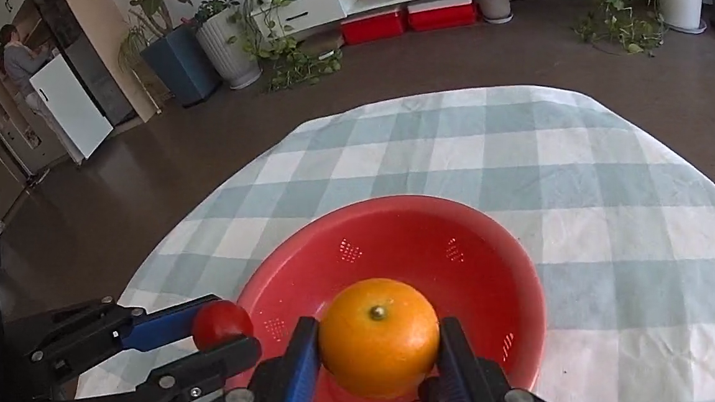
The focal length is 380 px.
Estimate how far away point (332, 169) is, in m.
0.415
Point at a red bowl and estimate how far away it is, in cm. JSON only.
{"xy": [439, 246], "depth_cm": 26.4}
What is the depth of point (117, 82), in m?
2.295
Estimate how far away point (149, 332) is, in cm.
16.4
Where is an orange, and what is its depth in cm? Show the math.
Position in the image: (380, 325)
Edges: (319, 338), (438, 338)
Apparent span = 438 - 319 = 119 px
Physical span ≈ 3.5 cm
Distance from the camera = focal length * physical span / apparent span = 380 * 3.5 / 119 = 11.2 cm
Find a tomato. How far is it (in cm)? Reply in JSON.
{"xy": [221, 320], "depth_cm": 16.6}
